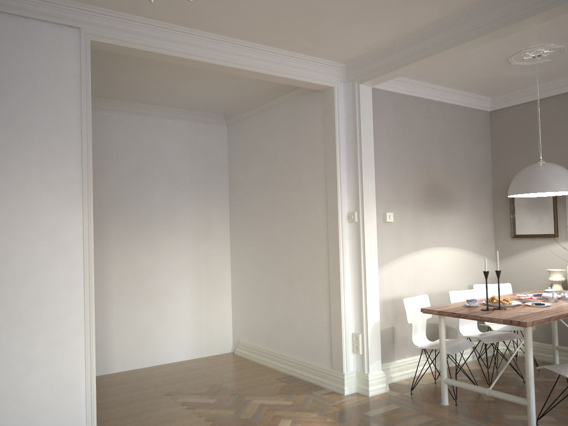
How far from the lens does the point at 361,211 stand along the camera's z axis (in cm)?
416

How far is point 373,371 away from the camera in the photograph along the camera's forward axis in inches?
163

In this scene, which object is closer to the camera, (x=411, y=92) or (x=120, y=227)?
(x=411, y=92)

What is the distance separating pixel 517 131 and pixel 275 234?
9.21ft

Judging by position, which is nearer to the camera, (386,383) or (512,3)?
(512,3)

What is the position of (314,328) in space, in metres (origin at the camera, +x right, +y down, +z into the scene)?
(0.28, 0.99, 4.50)

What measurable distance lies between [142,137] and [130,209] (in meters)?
0.79

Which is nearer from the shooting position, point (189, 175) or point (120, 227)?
point (120, 227)

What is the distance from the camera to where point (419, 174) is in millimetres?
4800

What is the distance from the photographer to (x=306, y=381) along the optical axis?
178 inches

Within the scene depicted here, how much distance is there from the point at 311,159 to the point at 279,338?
1837 mm

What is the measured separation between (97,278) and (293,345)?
6.83 feet

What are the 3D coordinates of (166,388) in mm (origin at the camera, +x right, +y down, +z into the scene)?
(-1058, 1513, 4436)

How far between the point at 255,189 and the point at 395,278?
1785 mm

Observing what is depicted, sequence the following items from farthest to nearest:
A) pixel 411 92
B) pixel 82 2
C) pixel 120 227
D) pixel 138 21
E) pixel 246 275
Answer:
pixel 246 275 > pixel 120 227 > pixel 411 92 > pixel 138 21 > pixel 82 2

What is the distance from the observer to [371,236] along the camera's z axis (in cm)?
419

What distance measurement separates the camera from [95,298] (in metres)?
4.94

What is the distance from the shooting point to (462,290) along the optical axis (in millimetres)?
5105

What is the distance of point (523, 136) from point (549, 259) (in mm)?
1309

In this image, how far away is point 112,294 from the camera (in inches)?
198

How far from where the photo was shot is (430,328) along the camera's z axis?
4795 mm

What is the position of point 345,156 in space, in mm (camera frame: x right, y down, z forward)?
(531, -555, 4263)

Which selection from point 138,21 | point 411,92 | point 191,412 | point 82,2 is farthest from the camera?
point 411,92
